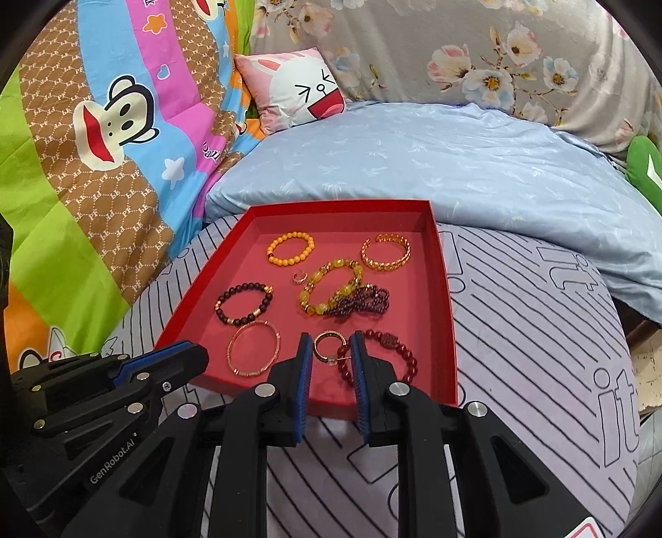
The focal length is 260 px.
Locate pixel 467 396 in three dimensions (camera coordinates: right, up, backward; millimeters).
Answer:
(106, -92, -166)

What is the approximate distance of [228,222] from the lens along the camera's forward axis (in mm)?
419

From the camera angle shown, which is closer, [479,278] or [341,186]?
[479,278]

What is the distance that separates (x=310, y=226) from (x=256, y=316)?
0.483ft

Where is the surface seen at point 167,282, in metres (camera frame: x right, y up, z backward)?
(-0.246, -0.006, -0.327)

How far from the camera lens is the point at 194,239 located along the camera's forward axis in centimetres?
40.6

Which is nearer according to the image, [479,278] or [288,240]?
[479,278]

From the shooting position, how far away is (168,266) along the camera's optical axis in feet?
1.190

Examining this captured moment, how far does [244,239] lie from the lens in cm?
32.8

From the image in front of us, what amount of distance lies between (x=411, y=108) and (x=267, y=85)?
52.7 centimetres

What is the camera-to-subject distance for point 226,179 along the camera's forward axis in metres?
0.478

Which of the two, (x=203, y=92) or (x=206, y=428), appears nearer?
(x=206, y=428)

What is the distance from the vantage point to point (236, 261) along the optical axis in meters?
0.312

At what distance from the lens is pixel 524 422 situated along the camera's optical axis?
0.134 meters

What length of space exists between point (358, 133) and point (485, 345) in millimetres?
587

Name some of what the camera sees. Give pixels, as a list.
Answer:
- small gold hoop earring (328,346)
- dark red bracelet (395,344)

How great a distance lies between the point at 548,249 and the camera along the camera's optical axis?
0.260 meters

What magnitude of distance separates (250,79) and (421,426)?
38.25 inches
